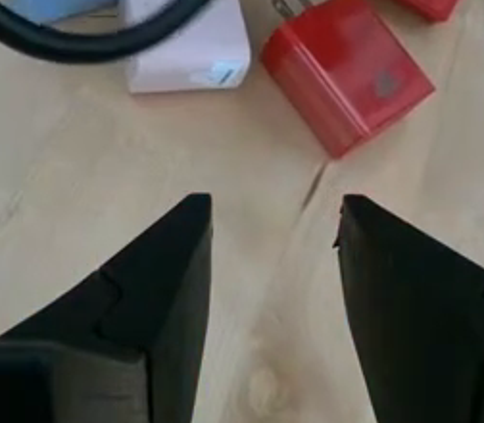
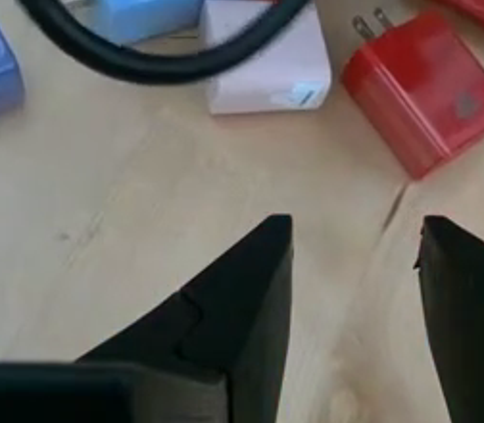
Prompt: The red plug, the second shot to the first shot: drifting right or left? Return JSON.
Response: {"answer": "left"}

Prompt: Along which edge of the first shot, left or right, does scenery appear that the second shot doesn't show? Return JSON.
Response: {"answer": "right"}

